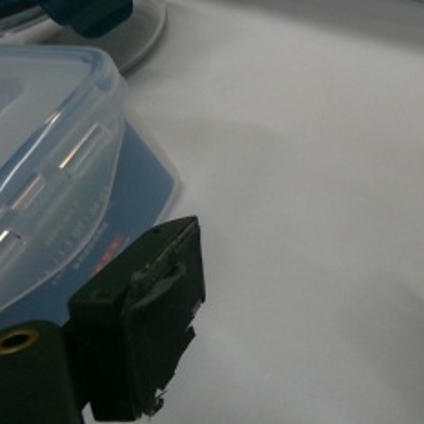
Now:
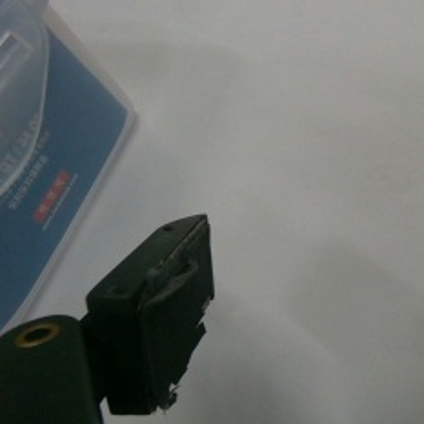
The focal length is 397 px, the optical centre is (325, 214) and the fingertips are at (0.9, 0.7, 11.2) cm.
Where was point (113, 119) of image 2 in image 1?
[163, 188]
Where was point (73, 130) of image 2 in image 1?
[131, 199]
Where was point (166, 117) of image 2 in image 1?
[208, 185]
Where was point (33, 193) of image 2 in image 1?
[93, 255]
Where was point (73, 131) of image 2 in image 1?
[131, 200]
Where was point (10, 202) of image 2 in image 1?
[74, 264]
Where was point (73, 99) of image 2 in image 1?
[135, 173]
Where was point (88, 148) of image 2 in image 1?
[140, 214]
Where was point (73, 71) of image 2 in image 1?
[137, 150]
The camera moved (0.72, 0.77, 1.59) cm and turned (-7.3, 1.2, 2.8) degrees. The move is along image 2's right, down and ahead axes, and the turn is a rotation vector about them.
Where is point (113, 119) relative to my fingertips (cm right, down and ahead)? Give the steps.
Match in image 1: (163, 188)
Lens distortion: small
Without the rotation = (163, 188) rotated by (7.3, -1.2, -2.8) degrees = (148, 144)
Disparity in x = 148 - 113 = 35 px
Pixels from centre = 148 - 325 = -177 px
Depth = (focal length × move right - pixels from centre × move ahead) / disparity = (397 × 0.72 - (-177) × 1.59) / 35 = (285.84 - (-281.43)) / 35 = 567.27 / 35 = 16.2 cm
Right of the camera = (x - centre x) × depth / focal length = (113 - 325) × 16.2 / 397 = -8.7 cm
Down from the camera = (y - centre y) × depth / focal length = (119 - 214) × 16.2 / 397 = -3.9 cm
From the fingertips = (right, down, depth) - fingertips = (-8.7, -3.9, 16.2) - (0.9, 0.7, 11.2) = (-9.6, -4.6, 5.0) cm
Would the fingertips close on that exact spot? no
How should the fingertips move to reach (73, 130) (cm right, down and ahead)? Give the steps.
Match in image 1: (131, 199)
Lens distortion: small
Without the rotation = (131, 199) rotated by (7.3, -1.2, -2.8) degrees = (116, 157)
Disparity in x = 116 - 73 = 43 px
Pixels from centre = 116 - 325 = -209 px
Depth = (focal length × move right - pixels from centre × move ahead) / disparity = (397 × 0.72 - (-209) × 1.59) / 43 = (285.84 - (-332.31)) / 43 = 618.15 / 43 = 14.4 cm
Right of the camera = (x - centre x) × depth / focal length = (73 - 325) × 14.4 / 397 = -9.1 cm
Down from the camera = (y - centre y) × depth / focal length = (130 - 214) × 14.4 / 397 = -3.0 cm
From the fingertips = (right, down, depth) - fingertips = (-9.1, -3.0, 14.4) - (0.9, 0.7, 11.2) = (-10.0, -3.7, 3.2) cm
Would the fingertips close on that exact spot? no
